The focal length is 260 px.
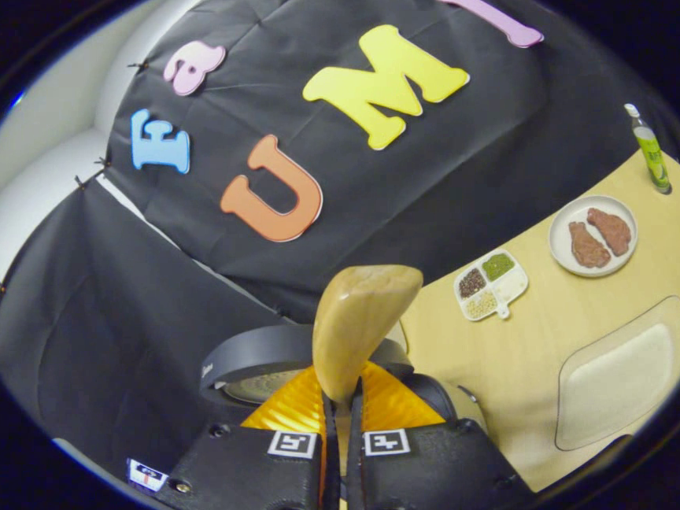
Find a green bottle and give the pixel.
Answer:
(652, 151)

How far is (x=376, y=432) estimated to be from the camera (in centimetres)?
6.3

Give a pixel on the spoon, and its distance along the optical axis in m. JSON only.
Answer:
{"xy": [356, 328], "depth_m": 0.088}

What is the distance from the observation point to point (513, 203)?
57.6 cm

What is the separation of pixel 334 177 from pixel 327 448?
26.64 inches

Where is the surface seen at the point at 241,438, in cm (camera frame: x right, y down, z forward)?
(-3.2, 6.6, 5.5)

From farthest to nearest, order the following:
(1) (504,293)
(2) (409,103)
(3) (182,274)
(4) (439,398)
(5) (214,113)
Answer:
(3) (182,274)
(5) (214,113)
(2) (409,103)
(1) (504,293)
(4) (439,398)

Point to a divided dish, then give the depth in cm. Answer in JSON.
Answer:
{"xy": [490, 285], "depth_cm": 49.4}

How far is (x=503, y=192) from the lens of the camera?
0.567 m

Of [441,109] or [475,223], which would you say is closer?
[441,109]

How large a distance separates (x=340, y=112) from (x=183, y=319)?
886 millimetres

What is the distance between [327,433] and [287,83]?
76.3cm

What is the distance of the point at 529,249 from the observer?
468 mm

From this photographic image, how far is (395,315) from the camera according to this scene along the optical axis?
0.289 ft

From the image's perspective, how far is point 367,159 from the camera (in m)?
0.620

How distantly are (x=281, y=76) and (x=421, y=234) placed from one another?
2.149ft

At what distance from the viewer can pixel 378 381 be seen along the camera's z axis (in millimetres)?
111

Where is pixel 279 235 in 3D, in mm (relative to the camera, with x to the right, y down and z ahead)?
(-190, -70, 783)

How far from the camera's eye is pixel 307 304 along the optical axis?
3.073ft

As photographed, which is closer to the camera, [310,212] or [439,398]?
[439,398]
